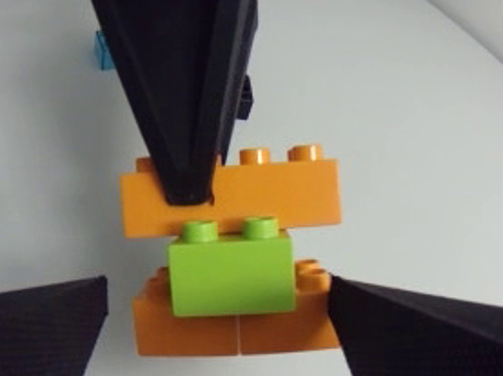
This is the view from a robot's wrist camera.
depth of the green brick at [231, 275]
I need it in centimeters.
about 10.4 cm

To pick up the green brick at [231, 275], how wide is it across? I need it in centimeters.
about 2.1 cm

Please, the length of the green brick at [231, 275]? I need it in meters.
about 0.033 m

